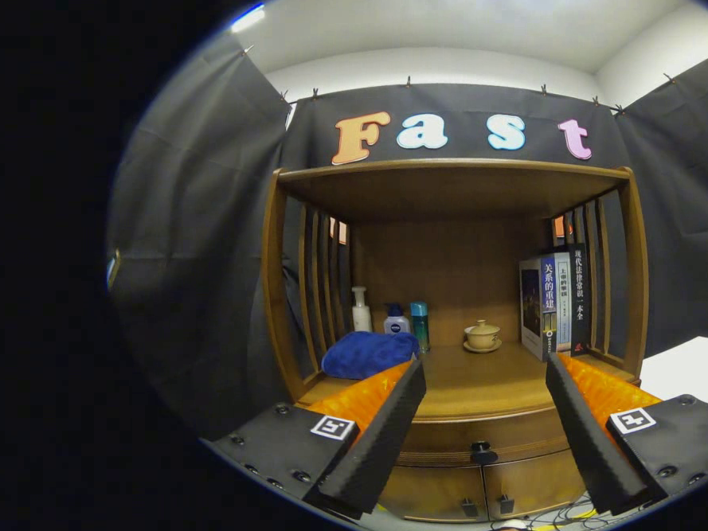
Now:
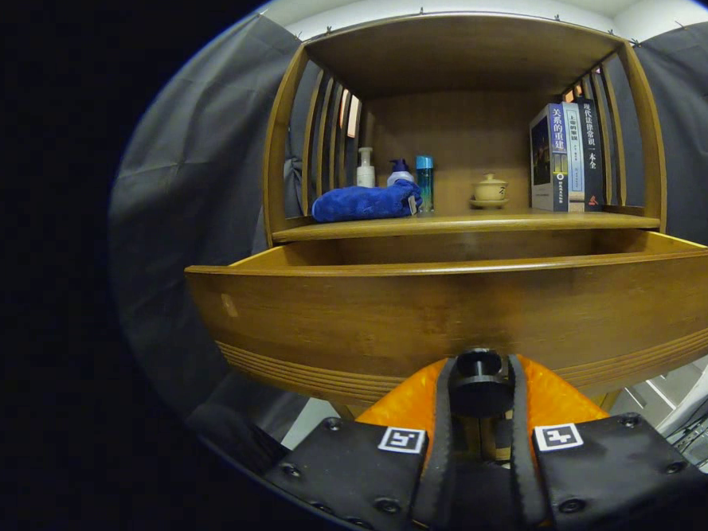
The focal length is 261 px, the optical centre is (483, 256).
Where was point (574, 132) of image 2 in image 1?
[564, 287]
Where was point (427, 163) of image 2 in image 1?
[421, 310]
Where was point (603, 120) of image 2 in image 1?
[593, 265]
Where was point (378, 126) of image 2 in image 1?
[368, 259]
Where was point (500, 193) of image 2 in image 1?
[492, 341]
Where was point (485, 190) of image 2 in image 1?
[478, 339]
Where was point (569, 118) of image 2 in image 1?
[560, 272]
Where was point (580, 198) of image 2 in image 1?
[566, 348]
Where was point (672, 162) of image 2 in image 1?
[654, 248]
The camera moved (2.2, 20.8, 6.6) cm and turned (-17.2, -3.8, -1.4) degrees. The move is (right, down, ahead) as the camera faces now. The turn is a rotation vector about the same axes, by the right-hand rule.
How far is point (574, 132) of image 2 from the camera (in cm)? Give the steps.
Same point in image 1: (564, 287)
Lens distortion: too large to triangulate
Depth ≈ 45.0 cm
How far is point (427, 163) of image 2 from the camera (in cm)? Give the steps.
Same point in image 1: (421, 310)
Lens distortion: too large to triangulate
Depth ≈ 58.2 cm
